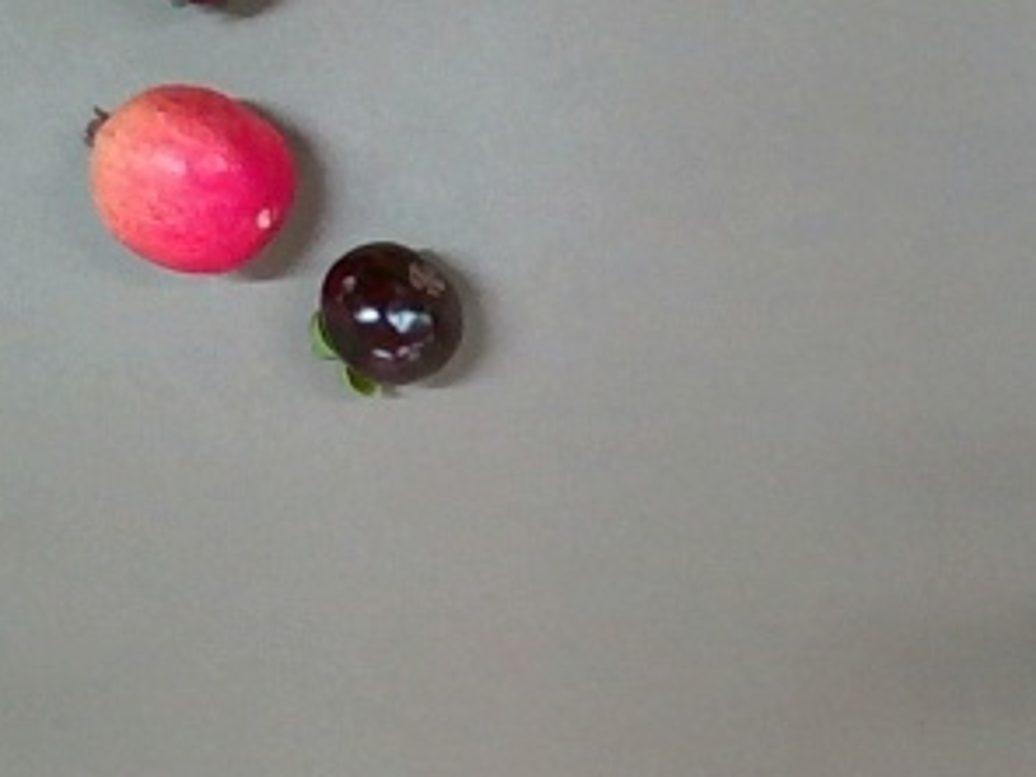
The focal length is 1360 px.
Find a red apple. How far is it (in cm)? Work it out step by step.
Pixel: (190, 169)
Edge pixels: (89, 178), (295, 178)
Span in pixels = 295 - 89 = 206 px
Physical span ~ 8.2 cm
Depth = focal length * physical span / span in pixels = 1360 * 8.2 / 206 = 54.1 cm
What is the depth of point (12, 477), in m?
0.628
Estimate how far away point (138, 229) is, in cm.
55.3
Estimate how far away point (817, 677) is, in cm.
62.5
